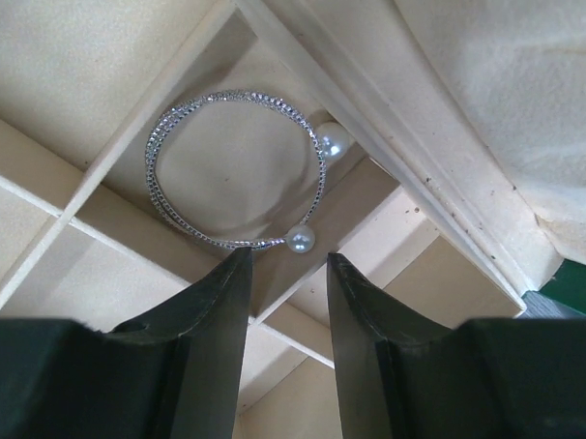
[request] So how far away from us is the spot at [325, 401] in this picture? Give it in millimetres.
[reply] 195 millimetres
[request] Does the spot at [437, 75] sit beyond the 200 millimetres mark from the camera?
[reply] No
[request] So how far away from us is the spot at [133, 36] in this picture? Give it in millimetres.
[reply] 120 millimetres
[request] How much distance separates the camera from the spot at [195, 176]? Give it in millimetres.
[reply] 148 millimetres
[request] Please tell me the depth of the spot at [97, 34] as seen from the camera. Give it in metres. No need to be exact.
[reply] 0.12 metres
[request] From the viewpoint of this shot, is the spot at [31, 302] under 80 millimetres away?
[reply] No
